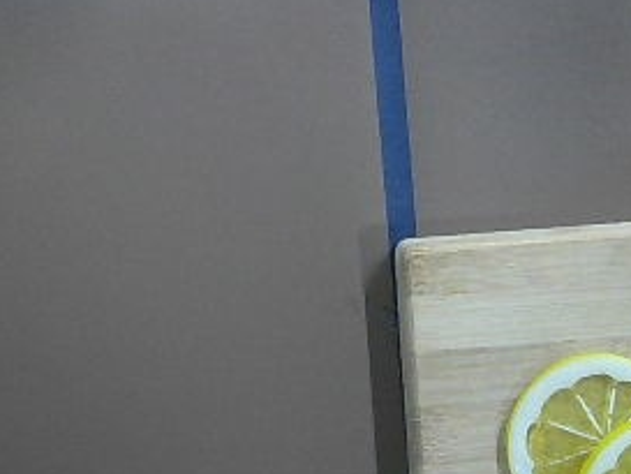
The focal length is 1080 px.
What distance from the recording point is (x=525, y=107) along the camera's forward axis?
1.237 feet

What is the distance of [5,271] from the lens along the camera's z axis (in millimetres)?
369

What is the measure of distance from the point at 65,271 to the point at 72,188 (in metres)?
0.03

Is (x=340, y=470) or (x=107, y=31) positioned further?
(x=340, y=470)

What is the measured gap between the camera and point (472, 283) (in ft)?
1.21

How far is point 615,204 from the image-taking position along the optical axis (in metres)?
0.38

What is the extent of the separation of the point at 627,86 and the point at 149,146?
16.6 centimetres

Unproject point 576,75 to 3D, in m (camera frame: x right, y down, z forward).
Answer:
(0.090, -0.056, 0.377)

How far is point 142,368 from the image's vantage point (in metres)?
0.38

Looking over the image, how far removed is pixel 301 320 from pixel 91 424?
3.22 inches

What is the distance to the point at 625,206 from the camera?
1.258ft

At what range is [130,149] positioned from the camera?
368 mm

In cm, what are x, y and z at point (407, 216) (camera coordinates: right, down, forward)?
(3.2, -0.7, 37.8)

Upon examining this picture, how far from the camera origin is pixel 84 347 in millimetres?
374

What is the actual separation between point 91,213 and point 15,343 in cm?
5.3

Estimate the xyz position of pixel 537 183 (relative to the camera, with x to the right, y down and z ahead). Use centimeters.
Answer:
(7.6, -1.9, 38.0)

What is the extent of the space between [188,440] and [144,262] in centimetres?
6.4

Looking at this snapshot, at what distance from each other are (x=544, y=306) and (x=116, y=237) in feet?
0.48

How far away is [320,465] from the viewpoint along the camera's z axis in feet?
1.26
